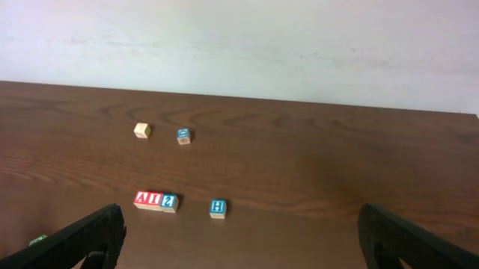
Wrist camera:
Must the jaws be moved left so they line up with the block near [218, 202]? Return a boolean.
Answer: True
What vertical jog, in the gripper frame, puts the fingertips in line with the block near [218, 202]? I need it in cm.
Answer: 27.8 cm down
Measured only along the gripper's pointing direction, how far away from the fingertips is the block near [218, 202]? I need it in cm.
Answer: 33.7 cm
